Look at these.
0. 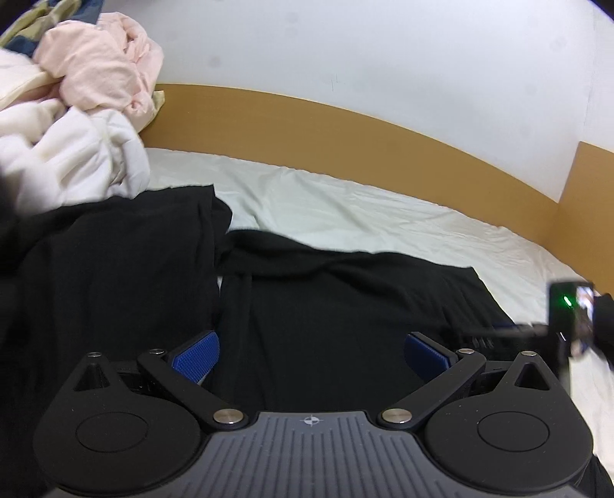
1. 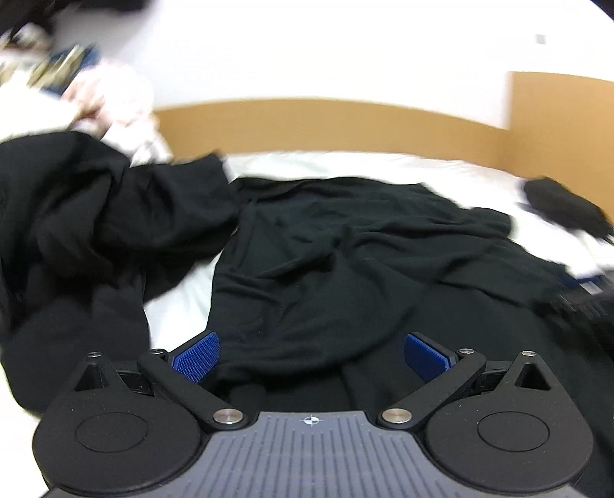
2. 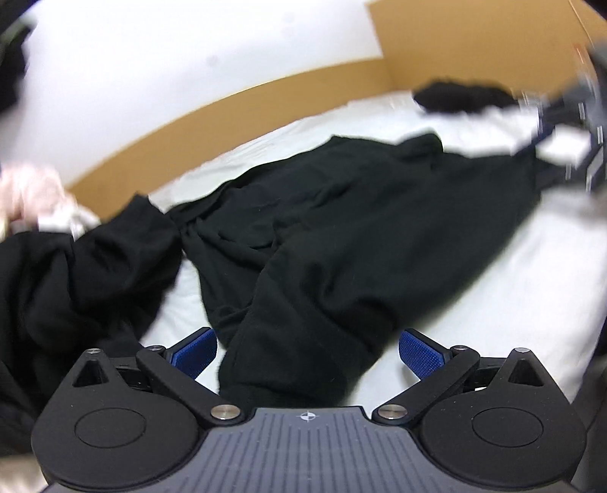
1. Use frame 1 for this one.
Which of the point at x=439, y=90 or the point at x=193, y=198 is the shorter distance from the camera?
Looks like the point at x=193, y=198.
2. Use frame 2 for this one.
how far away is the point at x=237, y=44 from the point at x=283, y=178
My estimate is 84.8 centimeters.
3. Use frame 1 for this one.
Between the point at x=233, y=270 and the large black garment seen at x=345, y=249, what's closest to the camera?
The point at x=233, y=270 is the nearer one.
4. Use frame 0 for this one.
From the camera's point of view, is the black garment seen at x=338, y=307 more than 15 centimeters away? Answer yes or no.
Yes.
